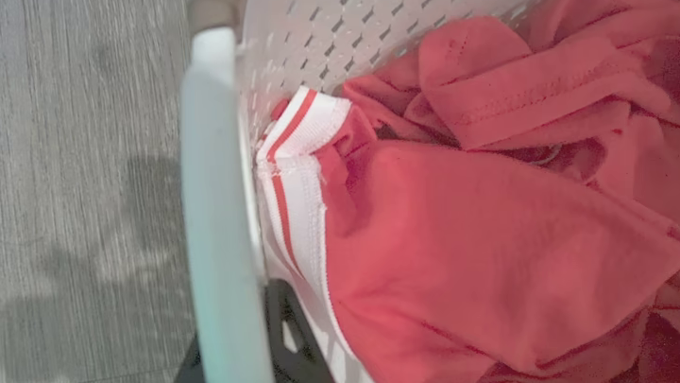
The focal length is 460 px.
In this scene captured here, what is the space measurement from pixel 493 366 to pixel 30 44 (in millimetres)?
281

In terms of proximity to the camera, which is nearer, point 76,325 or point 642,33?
point 642,33

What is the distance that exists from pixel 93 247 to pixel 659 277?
25.5 centimetres

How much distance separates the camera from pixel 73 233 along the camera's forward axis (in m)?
0.231

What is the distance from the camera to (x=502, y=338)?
0.188 m

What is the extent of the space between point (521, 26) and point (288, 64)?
0.110m

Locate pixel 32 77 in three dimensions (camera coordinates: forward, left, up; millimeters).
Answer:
(237, 168, 64)

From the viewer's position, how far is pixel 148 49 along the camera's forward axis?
0.843ft

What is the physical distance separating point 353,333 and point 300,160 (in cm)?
6.9

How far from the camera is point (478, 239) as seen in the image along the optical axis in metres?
0.191

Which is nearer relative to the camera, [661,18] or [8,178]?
[661,18]

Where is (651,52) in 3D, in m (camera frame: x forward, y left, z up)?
(0.203, -0.120, 0.054)

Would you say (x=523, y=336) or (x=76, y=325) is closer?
(x=523, y=336)

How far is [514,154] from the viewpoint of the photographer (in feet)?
0.676

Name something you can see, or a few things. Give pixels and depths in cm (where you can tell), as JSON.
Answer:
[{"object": "crumpled red cloth", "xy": [498, 258], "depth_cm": 19.1}, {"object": "laundry basket", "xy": [223, 287]}]

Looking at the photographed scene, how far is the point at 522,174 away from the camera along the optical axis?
194 mm

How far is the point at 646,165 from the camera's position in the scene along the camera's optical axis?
0.208 metres

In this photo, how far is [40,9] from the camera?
24.3 centimetres
